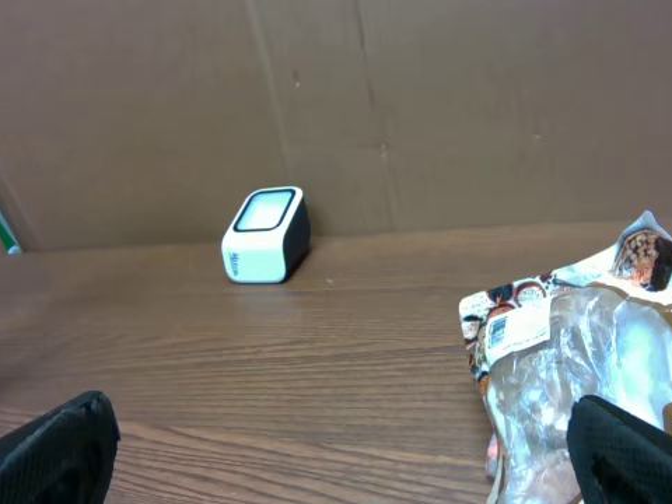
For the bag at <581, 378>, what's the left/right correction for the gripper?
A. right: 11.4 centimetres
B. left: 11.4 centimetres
A
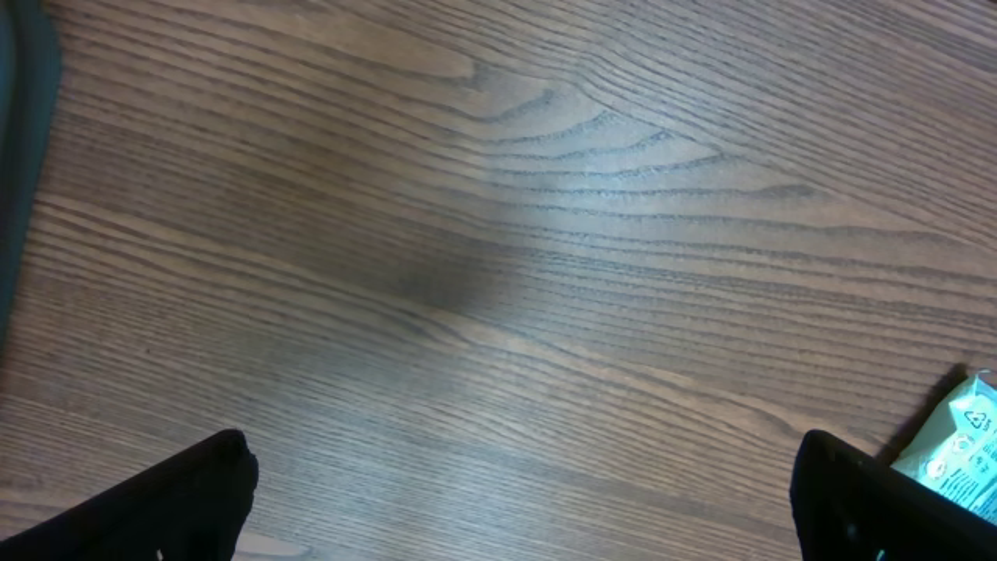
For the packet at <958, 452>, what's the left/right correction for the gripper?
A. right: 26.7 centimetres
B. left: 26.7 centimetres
A
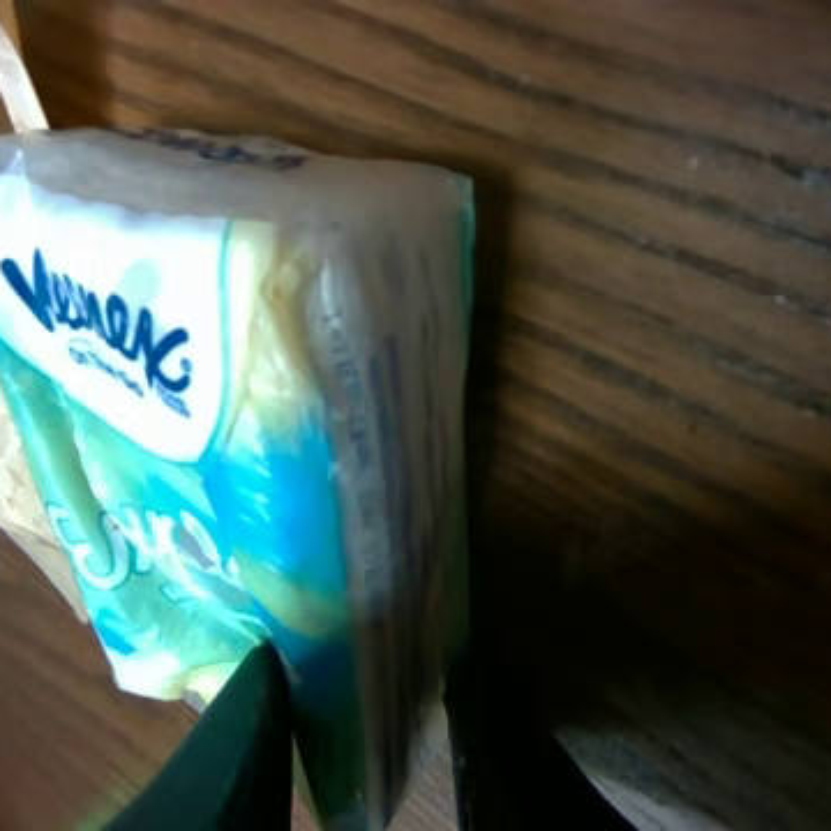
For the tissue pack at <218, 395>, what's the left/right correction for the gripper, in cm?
Left: 1.5 centimetres.
